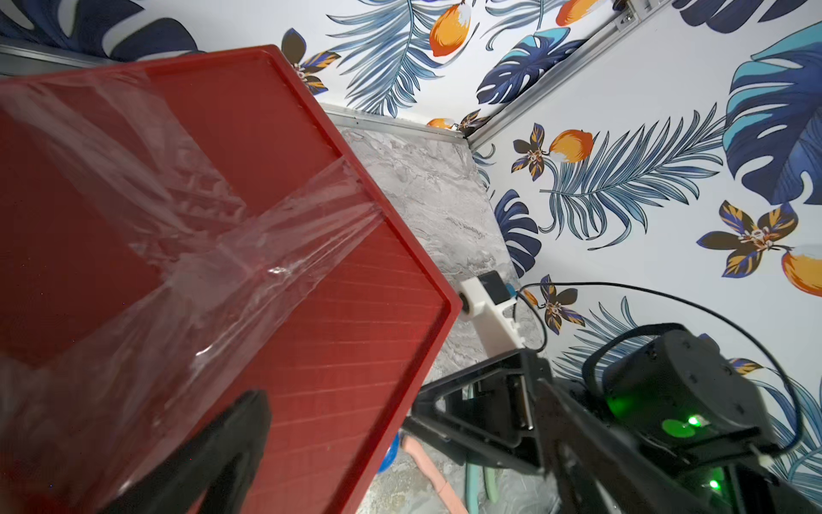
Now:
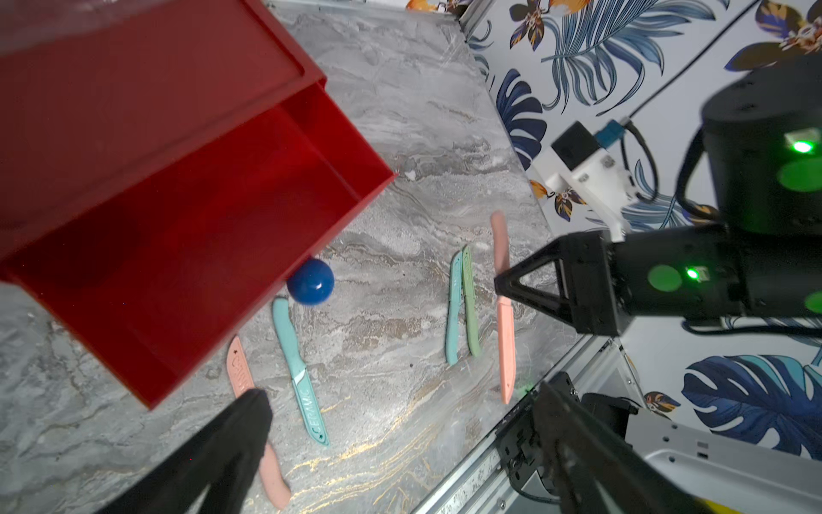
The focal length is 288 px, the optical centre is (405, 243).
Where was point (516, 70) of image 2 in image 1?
[516, 191]
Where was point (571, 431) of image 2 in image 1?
on the gripper
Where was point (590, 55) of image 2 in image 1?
[584, 199]
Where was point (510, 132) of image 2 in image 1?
[507, 243]
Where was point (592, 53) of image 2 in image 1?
[586, 198]
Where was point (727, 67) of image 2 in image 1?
[698, 242]
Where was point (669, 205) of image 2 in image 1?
hidden
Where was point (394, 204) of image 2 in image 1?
hidden
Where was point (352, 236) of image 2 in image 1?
hidden
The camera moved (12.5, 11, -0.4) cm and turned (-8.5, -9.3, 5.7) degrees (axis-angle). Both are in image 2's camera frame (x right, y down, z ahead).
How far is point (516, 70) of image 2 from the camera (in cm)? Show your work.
Same point in image 1: (516, 191)
Lens distortion: small, but non-square pixels can throw off triangulation
Estimated depth ≈ 66.1 cm
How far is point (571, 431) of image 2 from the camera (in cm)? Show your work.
Same point in image 1: it moves with the camera, so can't triangulate
Estimated depth ≈ 7.8 cm
